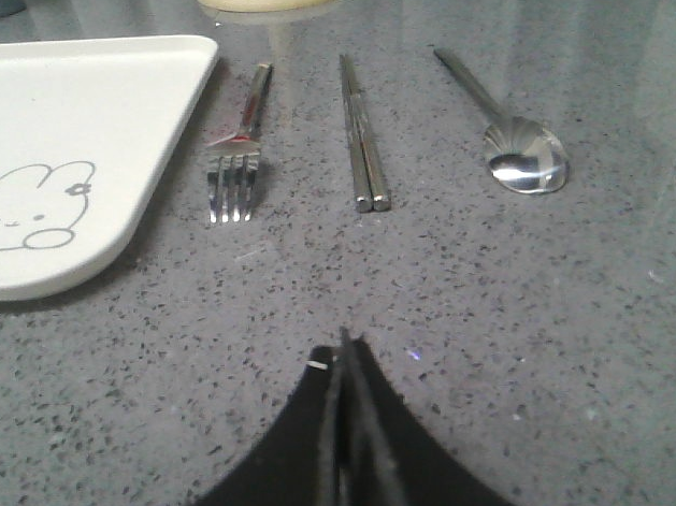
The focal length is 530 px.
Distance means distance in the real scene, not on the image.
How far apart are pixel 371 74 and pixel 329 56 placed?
4.8 cm

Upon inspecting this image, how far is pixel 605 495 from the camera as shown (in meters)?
0.131

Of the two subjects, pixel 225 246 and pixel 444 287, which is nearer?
pixel 444 287

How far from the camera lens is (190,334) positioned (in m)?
0.177

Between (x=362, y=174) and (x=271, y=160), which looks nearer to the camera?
(x=362, y=174)

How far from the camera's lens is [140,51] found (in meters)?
0.383

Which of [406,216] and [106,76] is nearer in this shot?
[406,216]

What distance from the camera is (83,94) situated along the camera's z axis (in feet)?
1.101

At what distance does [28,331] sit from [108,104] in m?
0.187

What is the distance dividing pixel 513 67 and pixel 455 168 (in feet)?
0.439

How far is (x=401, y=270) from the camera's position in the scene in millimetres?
196

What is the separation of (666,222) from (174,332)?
0.190 m

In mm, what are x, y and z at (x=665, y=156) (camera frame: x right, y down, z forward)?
(152, -45, 248)

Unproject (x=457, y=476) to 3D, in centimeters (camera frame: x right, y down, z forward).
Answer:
(1.5, 2.8, 6.8)

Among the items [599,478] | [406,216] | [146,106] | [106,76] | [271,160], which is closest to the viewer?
[599,478]

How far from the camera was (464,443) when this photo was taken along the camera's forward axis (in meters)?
0.143

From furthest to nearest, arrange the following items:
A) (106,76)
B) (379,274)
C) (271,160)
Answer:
1. (106,76)
2. (271,160)
3. (379,274)

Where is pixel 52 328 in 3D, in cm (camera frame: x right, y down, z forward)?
(-9.7, 2.6, 18.2)

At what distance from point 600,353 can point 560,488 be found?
4.8 centimetres

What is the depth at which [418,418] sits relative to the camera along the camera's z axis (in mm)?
149

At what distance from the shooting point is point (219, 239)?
21.6 centimetres

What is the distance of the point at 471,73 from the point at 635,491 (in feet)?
0.857

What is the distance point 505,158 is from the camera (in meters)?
0.249
